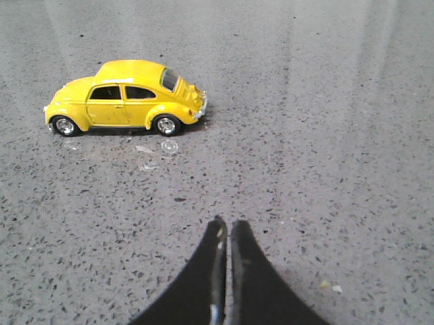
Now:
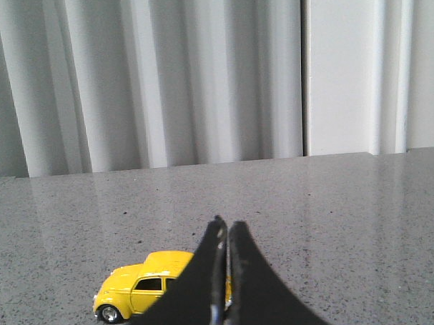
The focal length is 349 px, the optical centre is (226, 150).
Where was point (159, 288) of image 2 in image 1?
[118, 97]
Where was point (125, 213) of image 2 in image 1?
[82, 36]
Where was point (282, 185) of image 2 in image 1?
[265, 9]
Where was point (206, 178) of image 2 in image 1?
[177, 2]
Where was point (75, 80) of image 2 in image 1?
out of view
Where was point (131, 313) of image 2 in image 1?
[89, 125]
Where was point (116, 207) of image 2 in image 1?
[71, 30]
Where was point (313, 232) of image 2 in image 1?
[296, 52]
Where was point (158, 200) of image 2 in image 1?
[120, 23]
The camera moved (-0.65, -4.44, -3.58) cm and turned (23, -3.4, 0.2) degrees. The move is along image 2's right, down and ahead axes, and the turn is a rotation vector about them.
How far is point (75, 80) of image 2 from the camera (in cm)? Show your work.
In image 1: out of view, so can't triangulate
Depth ≈ 66.4 cm
